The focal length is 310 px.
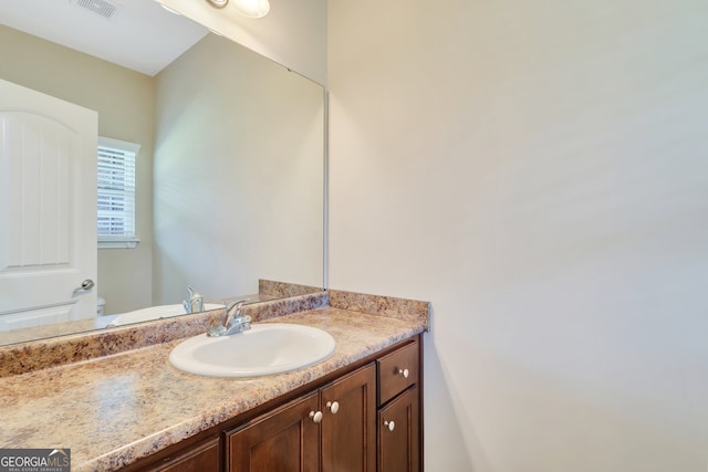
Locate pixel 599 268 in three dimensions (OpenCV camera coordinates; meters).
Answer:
(0.75, 0.10, 0.96)

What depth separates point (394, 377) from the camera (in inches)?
45.1

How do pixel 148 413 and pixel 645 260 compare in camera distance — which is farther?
pixel 645 260

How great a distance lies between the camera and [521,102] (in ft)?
3.56

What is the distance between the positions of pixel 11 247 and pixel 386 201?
122 centimetres

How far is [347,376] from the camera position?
0.95 meters

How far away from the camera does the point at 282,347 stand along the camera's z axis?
3.88 ft

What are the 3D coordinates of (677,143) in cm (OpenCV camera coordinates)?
(89, -26, 86)

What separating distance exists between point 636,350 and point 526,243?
1.38 feet

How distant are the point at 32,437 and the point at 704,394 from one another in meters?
1.52

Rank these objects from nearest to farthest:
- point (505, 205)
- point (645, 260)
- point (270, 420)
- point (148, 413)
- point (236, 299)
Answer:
1. point (148, 413)
2. point (270, 420)
3. point (645, 260)
4. point (505, 205)
5. point (236, 299)

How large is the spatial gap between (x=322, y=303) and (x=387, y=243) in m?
0.47

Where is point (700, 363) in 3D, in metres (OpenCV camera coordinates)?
(0.93, 0.34, 0.84)

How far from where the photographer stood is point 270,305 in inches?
53.3

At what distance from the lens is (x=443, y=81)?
125 cm

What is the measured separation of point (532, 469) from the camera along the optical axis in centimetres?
106

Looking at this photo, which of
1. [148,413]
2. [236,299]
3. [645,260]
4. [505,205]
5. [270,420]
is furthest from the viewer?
[236,299]

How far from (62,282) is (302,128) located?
114cm

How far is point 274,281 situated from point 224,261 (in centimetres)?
28

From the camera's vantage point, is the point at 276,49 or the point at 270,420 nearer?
the point at 270,420

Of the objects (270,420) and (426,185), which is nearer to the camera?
(270,420)

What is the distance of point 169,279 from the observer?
3.74 ft

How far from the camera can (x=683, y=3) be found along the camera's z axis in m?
0.86
